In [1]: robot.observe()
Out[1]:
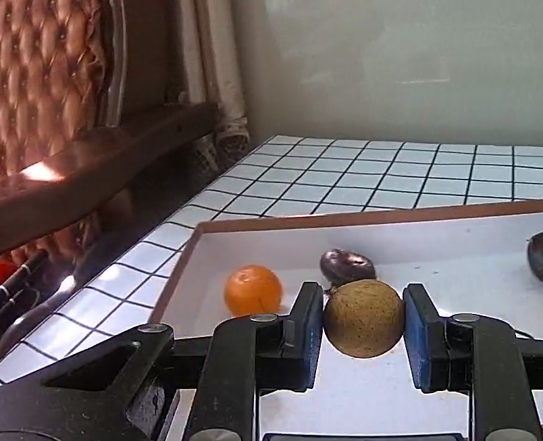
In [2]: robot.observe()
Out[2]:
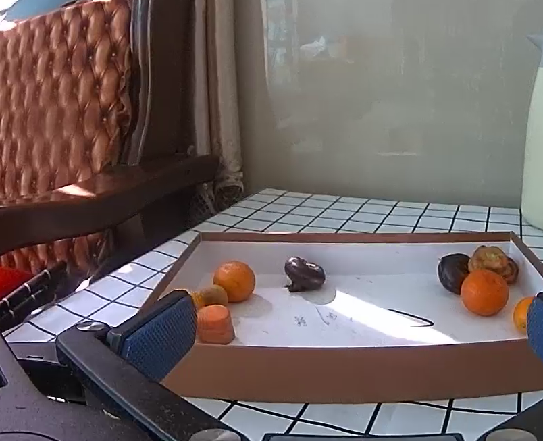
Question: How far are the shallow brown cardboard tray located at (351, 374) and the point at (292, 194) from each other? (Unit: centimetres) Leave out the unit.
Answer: 53.5

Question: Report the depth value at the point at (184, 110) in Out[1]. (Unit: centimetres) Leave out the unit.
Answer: 63.0

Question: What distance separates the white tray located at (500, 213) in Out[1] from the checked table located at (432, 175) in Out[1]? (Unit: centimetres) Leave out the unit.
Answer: 18.0

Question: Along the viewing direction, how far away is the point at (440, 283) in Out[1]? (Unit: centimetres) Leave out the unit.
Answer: 34.8

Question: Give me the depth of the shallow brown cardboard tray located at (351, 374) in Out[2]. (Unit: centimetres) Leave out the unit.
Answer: 31.7

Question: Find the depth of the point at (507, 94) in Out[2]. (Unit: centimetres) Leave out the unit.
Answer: 67.6

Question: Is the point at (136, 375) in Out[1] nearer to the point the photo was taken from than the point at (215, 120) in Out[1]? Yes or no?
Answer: yes

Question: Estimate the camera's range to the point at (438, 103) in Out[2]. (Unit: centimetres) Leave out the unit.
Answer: 73.0

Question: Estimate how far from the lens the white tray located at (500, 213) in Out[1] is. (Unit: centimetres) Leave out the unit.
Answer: 35.5

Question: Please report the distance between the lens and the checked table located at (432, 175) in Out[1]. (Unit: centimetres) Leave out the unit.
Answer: 52.9

